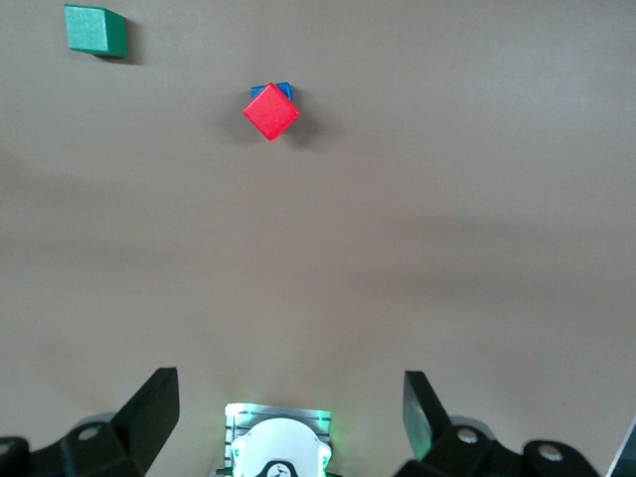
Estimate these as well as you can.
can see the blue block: Yes.
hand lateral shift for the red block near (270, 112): Left by 4.5 cm.
